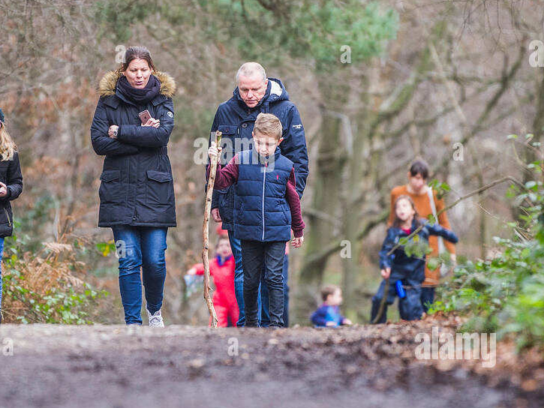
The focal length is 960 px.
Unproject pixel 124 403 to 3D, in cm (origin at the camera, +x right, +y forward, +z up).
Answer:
(-71, 459, -96)

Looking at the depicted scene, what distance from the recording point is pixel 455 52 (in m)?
20.4

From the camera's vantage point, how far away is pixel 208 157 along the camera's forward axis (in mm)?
8502

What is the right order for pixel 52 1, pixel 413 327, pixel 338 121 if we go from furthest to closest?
pixel 338 121 → pixel 52 1 → pixel 413 327

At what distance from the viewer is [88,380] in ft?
16.5

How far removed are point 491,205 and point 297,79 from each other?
13217mm

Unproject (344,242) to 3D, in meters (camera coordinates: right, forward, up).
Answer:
(0.97, 13.03, -0.52)

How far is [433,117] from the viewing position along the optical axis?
21.8 meters

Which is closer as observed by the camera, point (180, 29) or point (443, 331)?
point (443, 331)

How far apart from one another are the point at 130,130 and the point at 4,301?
369 cm

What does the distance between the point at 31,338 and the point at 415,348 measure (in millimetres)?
2485

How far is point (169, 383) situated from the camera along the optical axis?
5.00m

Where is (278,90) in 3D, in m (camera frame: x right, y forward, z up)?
(0.06, 8.20, 0.97)

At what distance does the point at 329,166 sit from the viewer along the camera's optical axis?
70.9ft

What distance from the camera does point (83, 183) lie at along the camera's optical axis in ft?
62.5

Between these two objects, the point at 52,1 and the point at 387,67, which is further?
the point at 387,67

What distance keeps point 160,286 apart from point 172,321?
12079mm

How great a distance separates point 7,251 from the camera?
1075 centimetres

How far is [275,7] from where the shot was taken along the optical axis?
44.2 ft

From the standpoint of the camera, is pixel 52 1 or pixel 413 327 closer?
pixel 413 327

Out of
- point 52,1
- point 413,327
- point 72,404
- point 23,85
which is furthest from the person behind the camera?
point 23,85

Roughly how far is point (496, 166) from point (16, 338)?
16574mm

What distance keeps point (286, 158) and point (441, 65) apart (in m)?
12.9
